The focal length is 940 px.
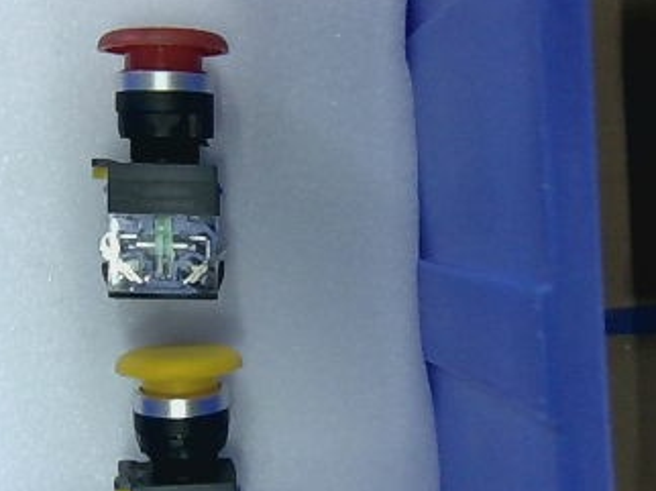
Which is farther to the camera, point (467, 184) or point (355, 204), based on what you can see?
point (355, 204)

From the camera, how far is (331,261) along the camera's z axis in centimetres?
30.9

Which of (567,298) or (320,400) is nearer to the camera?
(567,298)

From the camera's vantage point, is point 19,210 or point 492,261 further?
point 19,210

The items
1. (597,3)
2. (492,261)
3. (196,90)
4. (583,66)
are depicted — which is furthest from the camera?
(597,3)

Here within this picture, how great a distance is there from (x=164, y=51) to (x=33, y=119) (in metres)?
0.056

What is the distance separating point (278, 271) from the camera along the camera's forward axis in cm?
30.7

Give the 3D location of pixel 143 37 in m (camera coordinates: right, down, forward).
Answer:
(-0.052, -0.058, 0.265)

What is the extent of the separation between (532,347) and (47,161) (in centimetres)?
16.6

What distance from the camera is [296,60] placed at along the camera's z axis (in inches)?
12.07

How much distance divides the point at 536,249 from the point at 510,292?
17 millimetres

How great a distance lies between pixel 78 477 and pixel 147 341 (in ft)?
0.166

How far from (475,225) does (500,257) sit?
0.021 m

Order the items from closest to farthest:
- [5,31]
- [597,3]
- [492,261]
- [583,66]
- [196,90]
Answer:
[583,66] < [492,261] < [196,90] < [5,31] < [597,3]

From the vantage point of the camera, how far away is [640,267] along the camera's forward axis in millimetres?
351

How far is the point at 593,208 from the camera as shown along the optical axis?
20.6 cm

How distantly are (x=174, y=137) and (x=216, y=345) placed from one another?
0.232ft

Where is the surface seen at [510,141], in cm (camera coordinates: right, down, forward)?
(4.2, -2.4, 22.5)

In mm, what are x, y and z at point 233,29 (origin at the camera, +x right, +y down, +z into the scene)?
(-30, -68, 304)

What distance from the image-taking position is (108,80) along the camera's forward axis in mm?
299

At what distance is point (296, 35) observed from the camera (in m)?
0.306

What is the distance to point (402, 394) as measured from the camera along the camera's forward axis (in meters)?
0.313

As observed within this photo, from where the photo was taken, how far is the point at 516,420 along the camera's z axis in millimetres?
230
